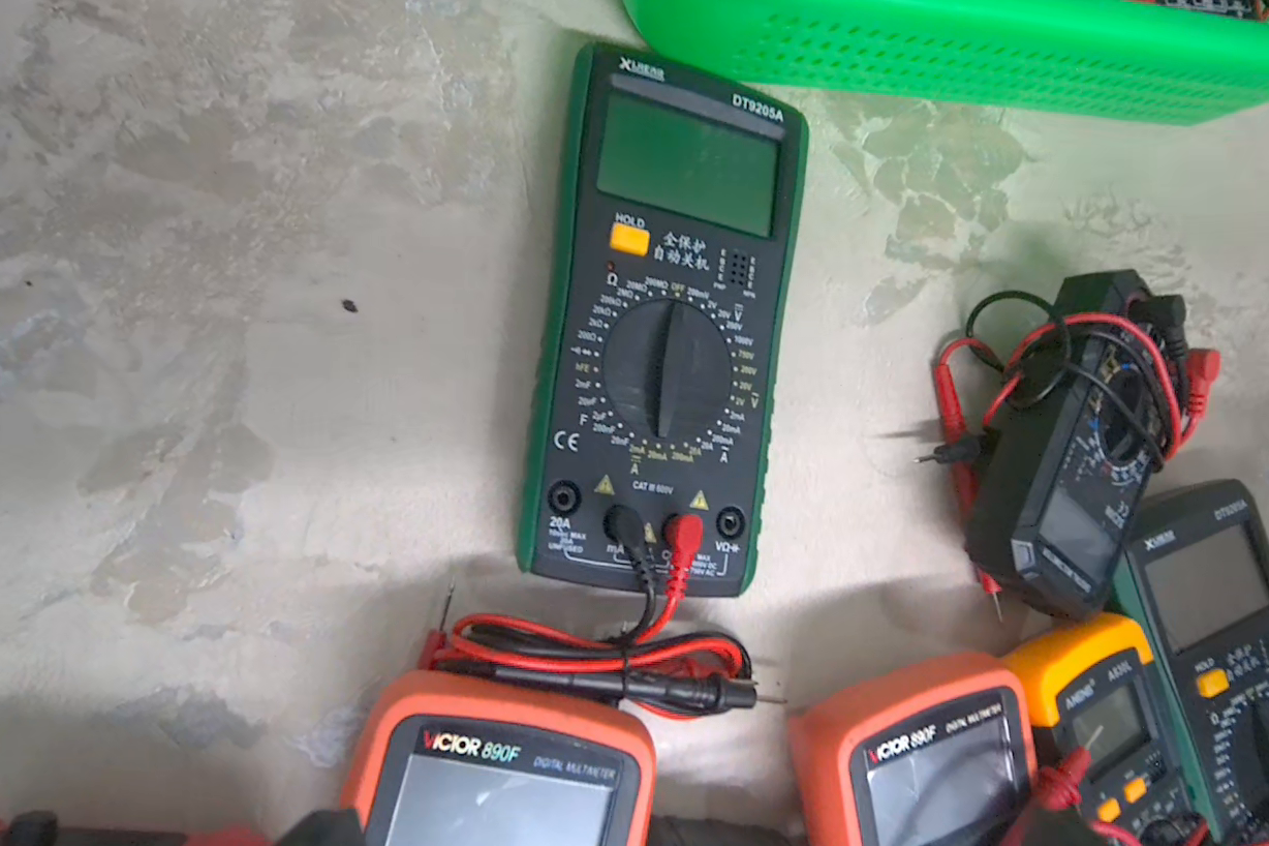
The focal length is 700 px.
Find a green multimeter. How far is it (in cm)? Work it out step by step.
Location: (682, 161)
Edge pixels: (550, 308), (777, 337)
Apparent size = sqrt((777 - 550)**2 + (337 - 308)**2) = 229 px
Real size ~ 7.6 cm
Distance from the camera = focal length * real size / apparent size = 700 * 7.6 / 229 = 23.2 cm
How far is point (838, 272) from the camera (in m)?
0.274
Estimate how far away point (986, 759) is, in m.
0.224
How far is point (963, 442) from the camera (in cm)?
26.5
